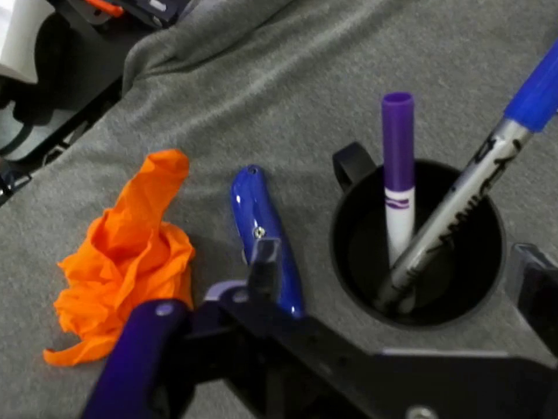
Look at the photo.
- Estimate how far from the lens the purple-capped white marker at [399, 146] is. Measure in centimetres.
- 19.3 centimetres.
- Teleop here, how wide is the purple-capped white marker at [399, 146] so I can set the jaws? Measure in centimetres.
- 1.4 centimetres.
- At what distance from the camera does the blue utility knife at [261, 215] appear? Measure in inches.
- 13.0 inches.
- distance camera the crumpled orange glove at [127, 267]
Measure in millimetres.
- 292 millimetres.
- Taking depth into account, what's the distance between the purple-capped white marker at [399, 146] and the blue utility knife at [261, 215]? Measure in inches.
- 6.5 inches.
